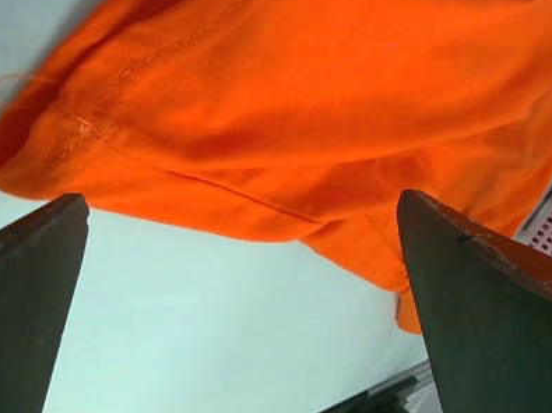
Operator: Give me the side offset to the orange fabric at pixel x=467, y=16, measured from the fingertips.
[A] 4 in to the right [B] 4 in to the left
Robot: A
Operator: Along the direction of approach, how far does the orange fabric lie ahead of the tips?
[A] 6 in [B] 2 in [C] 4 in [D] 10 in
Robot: C
